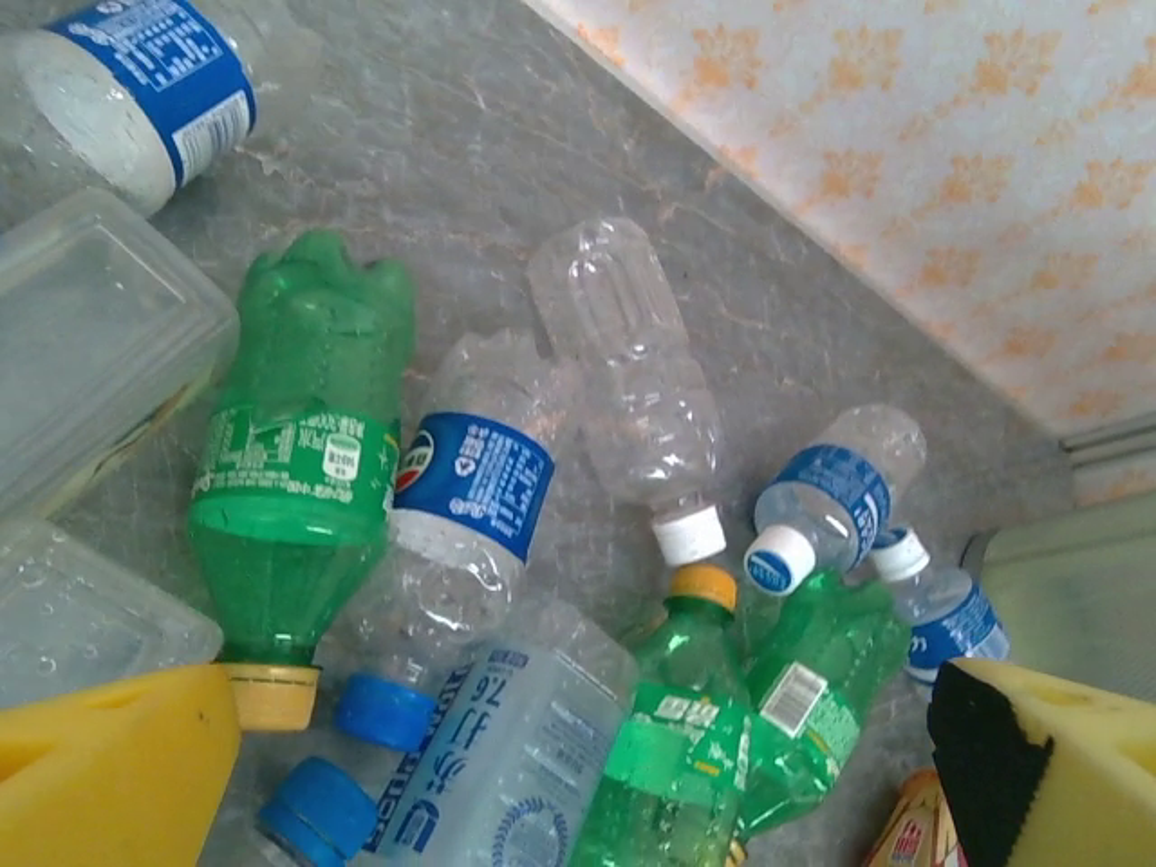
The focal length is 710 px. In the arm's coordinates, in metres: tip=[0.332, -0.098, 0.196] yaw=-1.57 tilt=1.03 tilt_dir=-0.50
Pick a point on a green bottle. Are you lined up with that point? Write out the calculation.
Green bottle: pixel (295, 477)
Where the gripper would land if it went straight down: (265, 718)
Offset right in the image ~ -0.007 m, after correcting for the viewing angle (in raw pixels, the point is right of the landing spot)
Offset up in the image ~ 0.065 m
Image right, in the arm's axes = (cos(yaw), sin(yaw)) = (cos(-1.57), sin(-1.57)) = (0.001, -1.000)
Image up, in the arm's axes = (-sin(yaw), cos(yaw)) = (1.000, 0.001)
Move = offset right * image right + offset up * image up = -0.007 * (0.001, -1.000) + 0.065 * (1.000, 0.001) = (0.065, 0.007) m
New position = tip + move = (0.332, -0.098) + (0.065, 0.007) = (0.397, -0.091) m
Distance to move = sqrt(0.065**2 + 0.007**2) = 0.065 m
Lined up (within 0.02 m)? 0.065 >= 0.02, so no
